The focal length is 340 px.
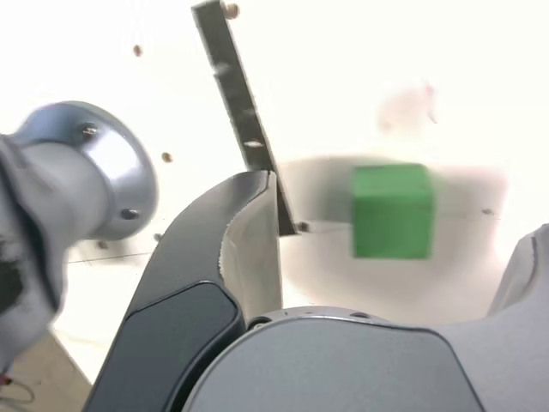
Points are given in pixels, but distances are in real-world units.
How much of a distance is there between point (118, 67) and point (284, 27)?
4.15 inches

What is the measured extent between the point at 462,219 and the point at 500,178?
0.031 m

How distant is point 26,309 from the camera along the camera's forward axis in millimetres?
163

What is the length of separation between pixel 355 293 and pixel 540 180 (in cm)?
13.4

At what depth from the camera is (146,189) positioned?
9.11 inches

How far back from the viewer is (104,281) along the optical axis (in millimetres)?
304

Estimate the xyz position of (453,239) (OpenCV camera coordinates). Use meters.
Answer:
(0.114, 0.020, 0.210)

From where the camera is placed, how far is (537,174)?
7.13 inches

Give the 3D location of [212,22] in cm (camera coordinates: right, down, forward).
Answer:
(-3.3, -10.0, 18.1)

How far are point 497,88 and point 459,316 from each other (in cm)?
15.5

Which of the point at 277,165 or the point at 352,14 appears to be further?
the point at 277,165

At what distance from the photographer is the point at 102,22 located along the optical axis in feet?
0.636

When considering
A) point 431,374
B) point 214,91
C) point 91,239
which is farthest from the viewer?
point 91,239

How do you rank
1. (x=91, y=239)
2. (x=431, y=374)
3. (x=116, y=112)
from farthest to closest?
(x=91, y=239), (x=116, y=112), (x=431, y=374)

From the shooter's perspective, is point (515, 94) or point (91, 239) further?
point (91, 239)

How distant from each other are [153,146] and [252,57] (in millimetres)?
91

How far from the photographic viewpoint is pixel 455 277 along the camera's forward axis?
0.730 ft

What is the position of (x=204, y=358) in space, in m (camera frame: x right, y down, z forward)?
(-0.012, 0.028, 0.061)

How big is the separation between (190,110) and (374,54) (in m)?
0.111

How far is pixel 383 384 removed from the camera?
0.050m

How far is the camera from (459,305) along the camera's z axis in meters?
0.232

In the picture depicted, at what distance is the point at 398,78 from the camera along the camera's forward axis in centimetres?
17.4
